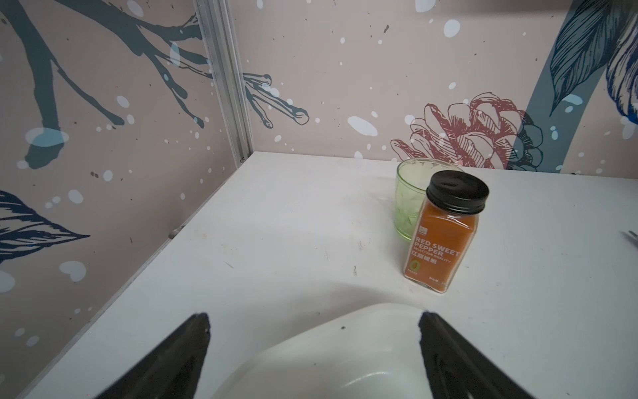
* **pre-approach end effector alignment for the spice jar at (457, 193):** Right by 11.0cm / up by 1.1cm.
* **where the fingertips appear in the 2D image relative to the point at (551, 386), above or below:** Above.
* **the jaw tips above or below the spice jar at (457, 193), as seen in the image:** Below.
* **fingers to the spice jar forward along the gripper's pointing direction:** 9.2cm.
